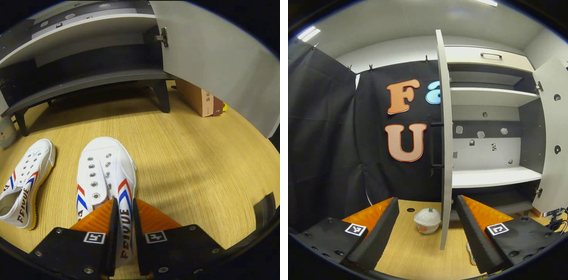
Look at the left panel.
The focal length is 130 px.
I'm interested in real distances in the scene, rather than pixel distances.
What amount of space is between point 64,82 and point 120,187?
0.334 meters

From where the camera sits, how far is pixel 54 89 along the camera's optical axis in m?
0.219

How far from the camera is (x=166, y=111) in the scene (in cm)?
32.0

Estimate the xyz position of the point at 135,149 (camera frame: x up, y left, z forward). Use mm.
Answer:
(-20, 9, 230)

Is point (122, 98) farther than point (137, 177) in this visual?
Yes

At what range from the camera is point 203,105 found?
283 mm

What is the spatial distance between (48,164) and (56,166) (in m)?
0.021

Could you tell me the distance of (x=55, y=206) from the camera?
0.135 metres

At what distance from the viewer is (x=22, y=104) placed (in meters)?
0.195

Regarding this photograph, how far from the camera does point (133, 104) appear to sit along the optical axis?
366 millimetres

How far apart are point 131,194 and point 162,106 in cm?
26.0

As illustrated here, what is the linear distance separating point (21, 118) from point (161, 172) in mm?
422

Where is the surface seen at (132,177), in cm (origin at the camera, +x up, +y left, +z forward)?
(-5.4, 0.9, 15.1)

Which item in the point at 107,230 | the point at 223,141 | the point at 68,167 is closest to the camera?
the point at 107,230

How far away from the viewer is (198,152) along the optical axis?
21.7 cm

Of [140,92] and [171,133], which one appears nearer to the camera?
[171,133]

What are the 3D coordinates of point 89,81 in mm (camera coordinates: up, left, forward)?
(145, 103, 220)

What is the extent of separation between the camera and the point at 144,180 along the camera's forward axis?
18.0 cm

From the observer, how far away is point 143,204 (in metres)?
0.117

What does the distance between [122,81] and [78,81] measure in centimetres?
11.0

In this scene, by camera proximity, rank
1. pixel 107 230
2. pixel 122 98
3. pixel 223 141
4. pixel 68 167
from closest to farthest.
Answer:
1. pixel 107 230
2. pixel 68 167
3. pixel 223 141
4. pixel 122 98

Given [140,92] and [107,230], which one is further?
[140,92]
